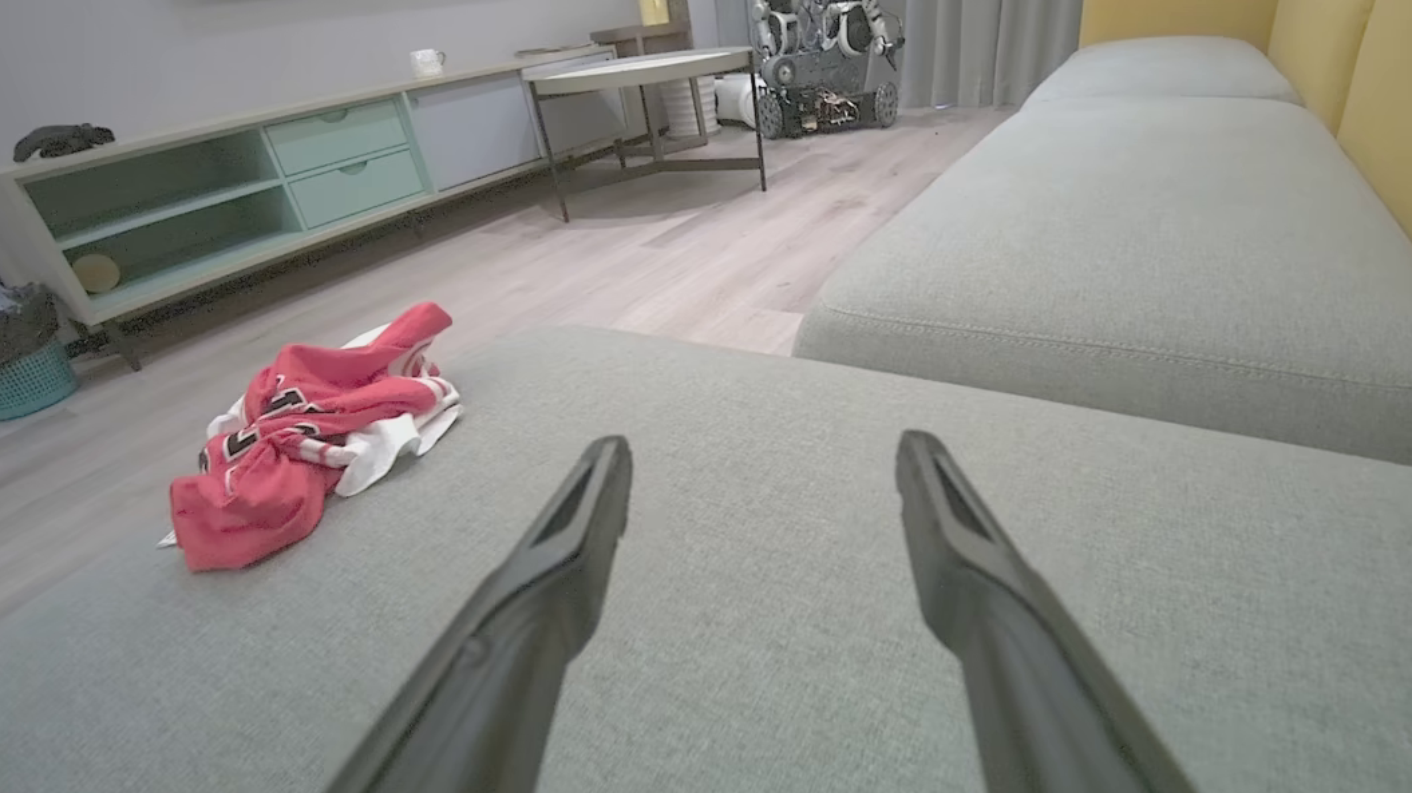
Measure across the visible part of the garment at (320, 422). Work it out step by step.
True span ≈ 19.7 cm
Edges: (176, 525), (426, 348)
Span in pixels = √((426 − 176)² + (525 − 348)²) = 306 px
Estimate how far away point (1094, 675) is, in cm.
6.6
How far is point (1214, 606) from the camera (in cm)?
25.2
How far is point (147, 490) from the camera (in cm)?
115.0
